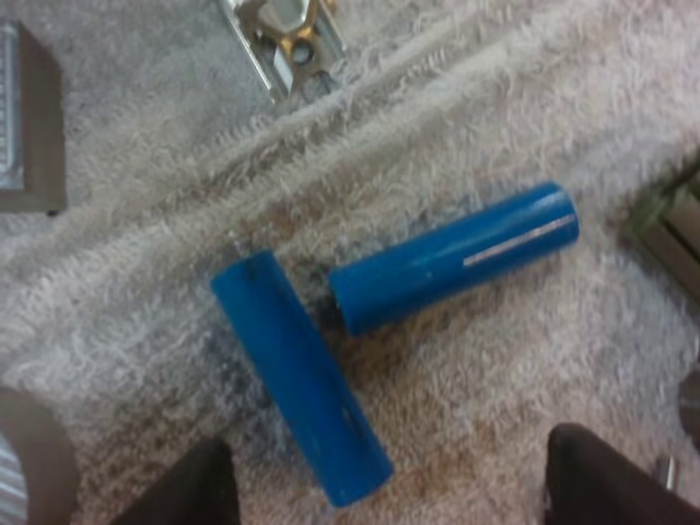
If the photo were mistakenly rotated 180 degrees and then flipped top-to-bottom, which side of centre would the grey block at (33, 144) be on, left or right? right
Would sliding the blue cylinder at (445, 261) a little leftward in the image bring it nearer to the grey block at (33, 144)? yes
